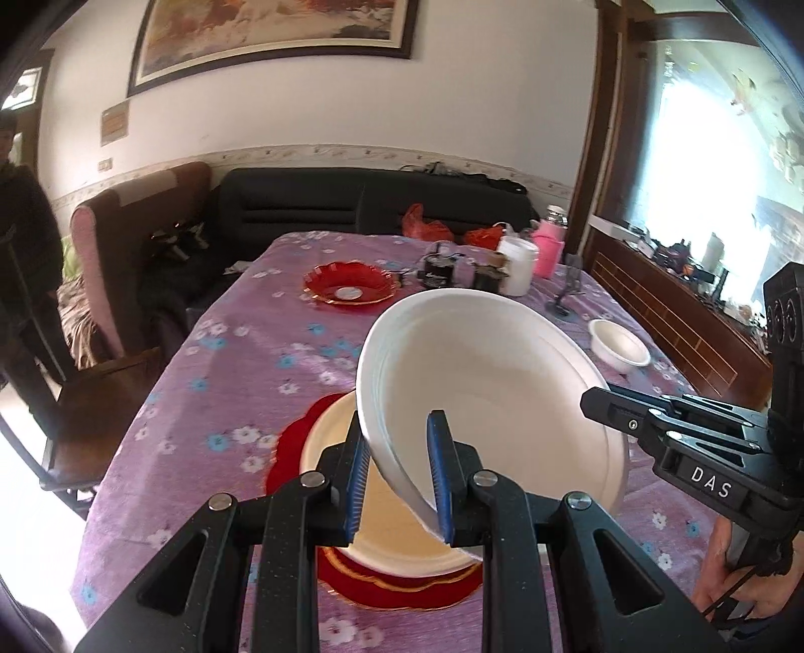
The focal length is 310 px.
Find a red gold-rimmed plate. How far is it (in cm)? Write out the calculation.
Location: (341, 282)
Endpoints: (304, 285), (396, 281)
Apparent size = sqrt((396 - 304)^2 + (285 - 281)^2) = 92 px
Real size: about 15.7 cm
Depth = focal length * real size / apparent size = 310 * 15.7 / 92 = 52.9 cm
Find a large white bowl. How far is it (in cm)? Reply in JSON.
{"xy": [478, 356], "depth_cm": 17.0}
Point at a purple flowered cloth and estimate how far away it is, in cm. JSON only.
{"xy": [269, 350], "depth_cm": 37.0}
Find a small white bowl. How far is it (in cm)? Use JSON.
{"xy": [609, 336], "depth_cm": 48.1}
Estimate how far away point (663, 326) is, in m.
0.890
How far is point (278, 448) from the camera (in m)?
0.219
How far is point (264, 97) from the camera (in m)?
1.239
